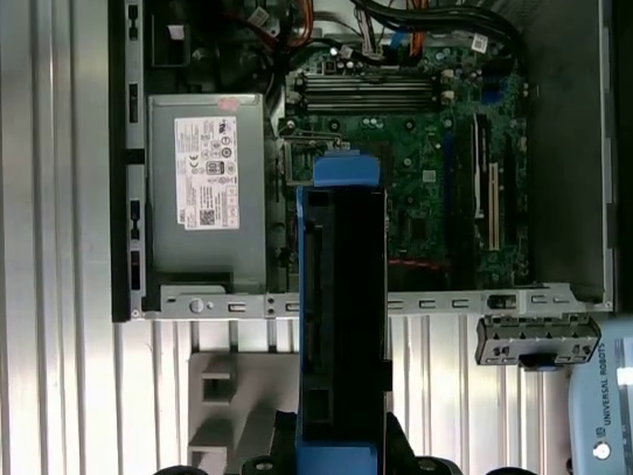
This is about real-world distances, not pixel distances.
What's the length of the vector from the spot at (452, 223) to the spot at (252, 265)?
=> about 21.5 centimeters
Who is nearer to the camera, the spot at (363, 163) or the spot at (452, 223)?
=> the spot at (363, 163)
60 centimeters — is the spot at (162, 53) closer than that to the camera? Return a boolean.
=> true
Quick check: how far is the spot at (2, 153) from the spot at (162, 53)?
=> about 26.7 centimeters
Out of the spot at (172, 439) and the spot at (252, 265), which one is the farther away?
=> the spot at (172, 439)
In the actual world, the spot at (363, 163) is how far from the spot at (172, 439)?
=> about 43.9 centimeters
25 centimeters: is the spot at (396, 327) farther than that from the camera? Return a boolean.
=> true
